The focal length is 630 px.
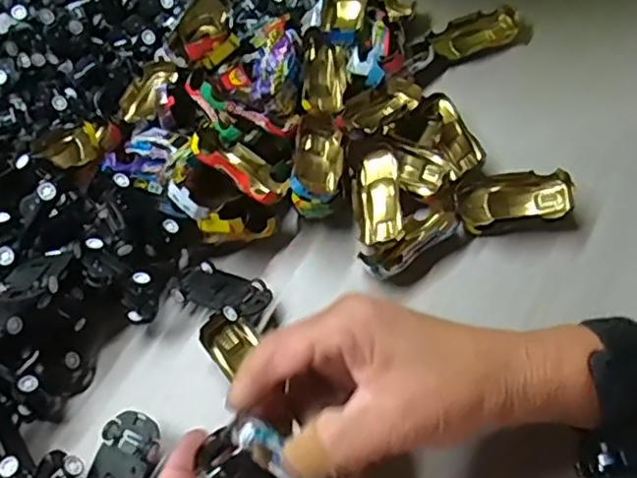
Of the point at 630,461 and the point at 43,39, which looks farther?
the point at 43,39

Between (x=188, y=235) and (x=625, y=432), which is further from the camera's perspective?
(x=188, y=235)

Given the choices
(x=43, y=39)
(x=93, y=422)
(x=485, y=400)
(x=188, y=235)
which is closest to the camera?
(x=485, y=400)

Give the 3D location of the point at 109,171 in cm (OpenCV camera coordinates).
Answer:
(-12.3, -4.0, 37.5)

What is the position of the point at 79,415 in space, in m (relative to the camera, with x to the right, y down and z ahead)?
(-0.134, 0.099, 0.356)

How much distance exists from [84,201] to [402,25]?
25.5cm

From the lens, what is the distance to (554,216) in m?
0.37

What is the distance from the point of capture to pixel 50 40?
1.441ft

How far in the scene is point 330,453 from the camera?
0.802 ft

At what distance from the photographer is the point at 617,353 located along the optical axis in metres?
0.26

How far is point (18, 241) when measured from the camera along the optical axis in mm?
349

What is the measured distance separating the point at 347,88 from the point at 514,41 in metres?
0.14

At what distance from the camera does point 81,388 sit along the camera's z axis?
36.5 centimetres

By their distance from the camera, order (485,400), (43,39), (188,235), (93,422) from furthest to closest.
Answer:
(43,39)
(188,235)
(93,422)
(485,400)

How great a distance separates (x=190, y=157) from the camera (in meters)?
0.38

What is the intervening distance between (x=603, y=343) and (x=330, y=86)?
0.818ft

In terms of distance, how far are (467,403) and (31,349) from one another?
25.3 centimetres

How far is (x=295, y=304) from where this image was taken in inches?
14.89

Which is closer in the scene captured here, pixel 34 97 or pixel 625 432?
pixel 625 432

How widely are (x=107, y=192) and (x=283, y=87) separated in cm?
12.7

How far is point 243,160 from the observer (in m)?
0.40

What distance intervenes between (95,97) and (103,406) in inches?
8.33

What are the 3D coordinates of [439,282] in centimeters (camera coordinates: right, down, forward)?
(7.1, 2.6, 37.4)
